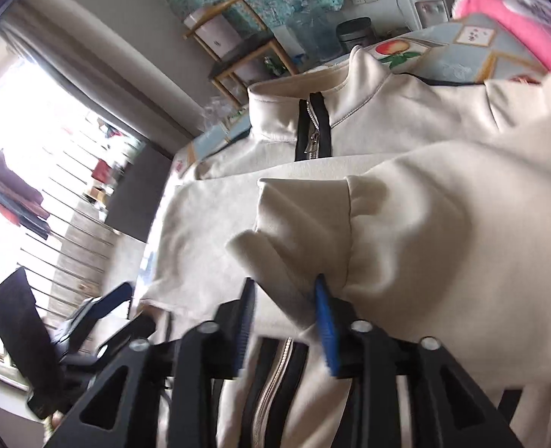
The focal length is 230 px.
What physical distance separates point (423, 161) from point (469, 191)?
4.2 cm

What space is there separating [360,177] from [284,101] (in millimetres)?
154

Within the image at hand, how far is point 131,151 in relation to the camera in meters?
1.193

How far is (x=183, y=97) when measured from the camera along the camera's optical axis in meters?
1.316

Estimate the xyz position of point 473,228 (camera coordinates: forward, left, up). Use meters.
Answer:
(0.111, -0.128, -0.002)

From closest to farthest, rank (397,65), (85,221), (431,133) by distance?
(431,133), (397,65), (85,221)

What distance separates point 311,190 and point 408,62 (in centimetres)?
26.1

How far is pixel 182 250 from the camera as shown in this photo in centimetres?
28.3

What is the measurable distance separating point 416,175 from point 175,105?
168.7cm

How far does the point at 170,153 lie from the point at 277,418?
5.087ft

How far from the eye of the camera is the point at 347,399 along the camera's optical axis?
116 mm

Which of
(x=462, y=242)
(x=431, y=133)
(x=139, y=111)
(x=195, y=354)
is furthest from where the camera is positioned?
(x=139, y=111)

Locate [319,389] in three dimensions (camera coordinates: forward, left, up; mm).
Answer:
(128, -29, -113)

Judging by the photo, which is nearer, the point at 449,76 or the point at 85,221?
the point at 449,76

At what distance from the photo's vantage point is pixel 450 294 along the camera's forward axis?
10.9 cm

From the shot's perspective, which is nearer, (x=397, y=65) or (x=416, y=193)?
(x=416, y=193)

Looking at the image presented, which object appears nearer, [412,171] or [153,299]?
[412,171]

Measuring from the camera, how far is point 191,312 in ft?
0.750

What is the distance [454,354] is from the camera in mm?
91

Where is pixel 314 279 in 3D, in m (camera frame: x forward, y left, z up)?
(0.127, -0.022, -0.031)

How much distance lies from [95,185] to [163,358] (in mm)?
1630

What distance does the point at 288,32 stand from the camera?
47.24 inches

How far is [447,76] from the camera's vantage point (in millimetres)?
175
